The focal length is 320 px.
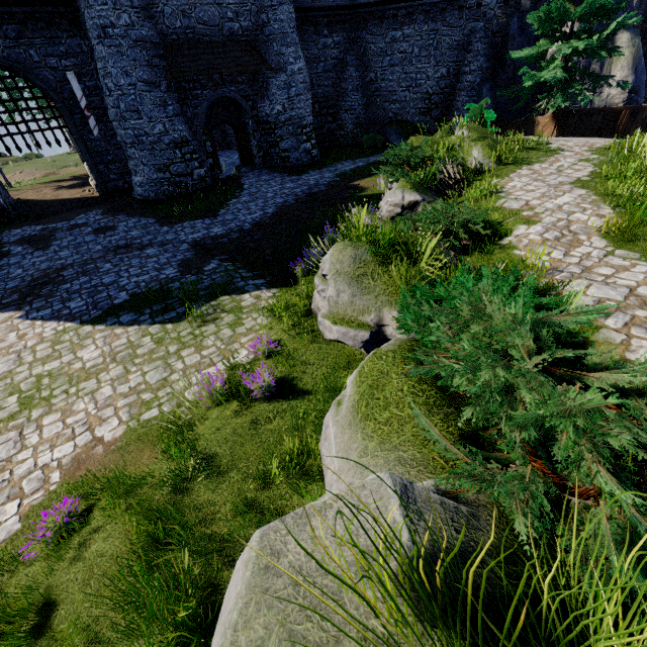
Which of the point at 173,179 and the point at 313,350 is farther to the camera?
the point at 173,179

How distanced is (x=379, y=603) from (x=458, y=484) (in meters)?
1.07

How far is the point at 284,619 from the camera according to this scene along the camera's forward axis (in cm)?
160

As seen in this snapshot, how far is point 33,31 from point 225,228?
13.8m

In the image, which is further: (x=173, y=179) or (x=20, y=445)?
(x=173, y=179)

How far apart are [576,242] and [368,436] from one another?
5731 mm

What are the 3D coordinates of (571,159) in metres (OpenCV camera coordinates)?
(7.87, -5.21, 10.26)

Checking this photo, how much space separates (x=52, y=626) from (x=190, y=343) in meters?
5.09

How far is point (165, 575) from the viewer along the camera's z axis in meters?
3.90

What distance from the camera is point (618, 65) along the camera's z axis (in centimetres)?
1888

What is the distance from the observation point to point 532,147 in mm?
11711

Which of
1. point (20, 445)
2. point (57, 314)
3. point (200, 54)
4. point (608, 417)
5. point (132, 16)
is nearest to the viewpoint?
point (608, 417)

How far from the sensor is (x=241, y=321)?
8305mm

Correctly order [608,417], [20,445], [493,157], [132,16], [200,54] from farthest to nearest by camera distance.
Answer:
1. [200,54]
2. [132,16]
3. [493,157]
4. [20,445]
5. [608,417]

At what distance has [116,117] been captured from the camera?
1622cm

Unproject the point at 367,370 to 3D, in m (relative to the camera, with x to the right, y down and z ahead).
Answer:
(0.55, 0.58, 4.02)

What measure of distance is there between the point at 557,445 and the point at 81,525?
225 inches

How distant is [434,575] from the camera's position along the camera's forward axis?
1.58m

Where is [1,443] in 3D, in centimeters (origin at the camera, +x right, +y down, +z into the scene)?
(-602, 224, 605)

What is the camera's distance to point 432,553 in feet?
5.52

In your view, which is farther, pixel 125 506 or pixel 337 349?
pixel 337 349

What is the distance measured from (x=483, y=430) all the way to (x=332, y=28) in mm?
27887

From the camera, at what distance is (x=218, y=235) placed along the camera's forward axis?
1359 centimetres
